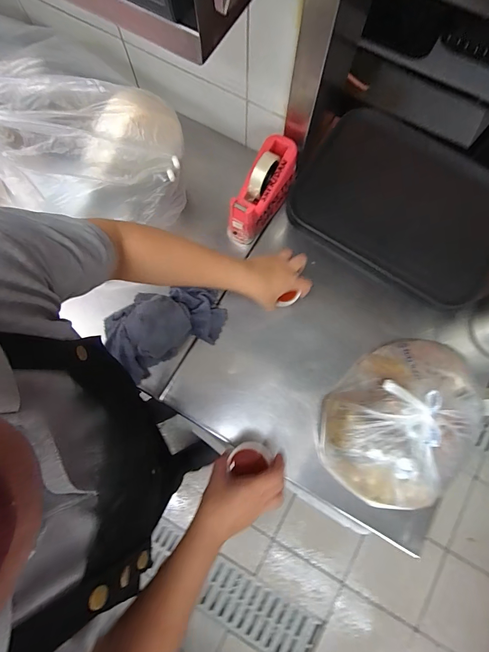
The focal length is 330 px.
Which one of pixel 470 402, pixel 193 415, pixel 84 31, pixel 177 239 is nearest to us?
pixel 177 239

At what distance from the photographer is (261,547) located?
1346 mm

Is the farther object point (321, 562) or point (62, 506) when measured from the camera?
point (321, 562)

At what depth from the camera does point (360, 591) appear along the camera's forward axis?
1.324 m

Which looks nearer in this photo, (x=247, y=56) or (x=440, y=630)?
(x=247, y=56)

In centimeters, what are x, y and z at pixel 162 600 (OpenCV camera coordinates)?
(-9.9, 33.1, 40.4)

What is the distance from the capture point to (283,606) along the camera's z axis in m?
1.328

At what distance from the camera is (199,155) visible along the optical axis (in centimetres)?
82.2

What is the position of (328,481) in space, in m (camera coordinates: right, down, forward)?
(0.159, 0.293, 0.631)

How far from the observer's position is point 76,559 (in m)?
0.253

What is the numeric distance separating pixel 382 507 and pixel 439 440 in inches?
6.84

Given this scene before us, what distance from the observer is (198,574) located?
428 mm

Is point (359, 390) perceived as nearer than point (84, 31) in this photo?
Yes

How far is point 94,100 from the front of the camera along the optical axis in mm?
523

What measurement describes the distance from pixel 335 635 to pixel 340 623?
0.052 meters

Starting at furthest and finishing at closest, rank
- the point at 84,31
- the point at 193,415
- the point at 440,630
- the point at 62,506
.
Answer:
1. the point at 440,630
2. the point at 84,31
3. the point at 193,415
4. the point at 62,506

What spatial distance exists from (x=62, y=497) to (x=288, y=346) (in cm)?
50.6

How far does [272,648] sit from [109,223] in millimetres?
1649

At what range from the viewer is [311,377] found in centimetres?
67.2

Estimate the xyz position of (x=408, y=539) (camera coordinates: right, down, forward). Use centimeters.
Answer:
(29.7, 38.8, 60.8)

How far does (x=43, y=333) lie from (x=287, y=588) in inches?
59.79

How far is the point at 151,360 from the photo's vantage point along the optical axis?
676 mm

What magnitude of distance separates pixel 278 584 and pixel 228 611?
0.220m
